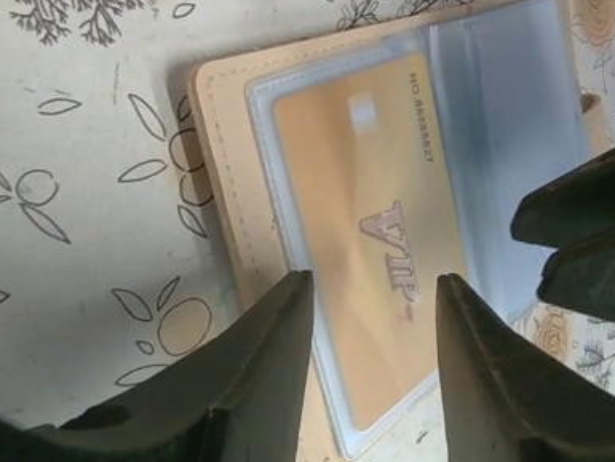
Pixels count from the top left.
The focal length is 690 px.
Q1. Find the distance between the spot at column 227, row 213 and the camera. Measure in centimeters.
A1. 14.7

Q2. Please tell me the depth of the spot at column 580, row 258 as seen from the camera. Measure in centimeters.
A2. 15.1

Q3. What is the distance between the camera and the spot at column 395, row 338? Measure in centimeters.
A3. 18.1

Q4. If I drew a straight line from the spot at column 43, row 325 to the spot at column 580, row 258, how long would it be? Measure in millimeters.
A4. 111

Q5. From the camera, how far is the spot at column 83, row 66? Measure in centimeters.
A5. 12.9

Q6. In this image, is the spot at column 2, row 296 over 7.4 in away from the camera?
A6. No

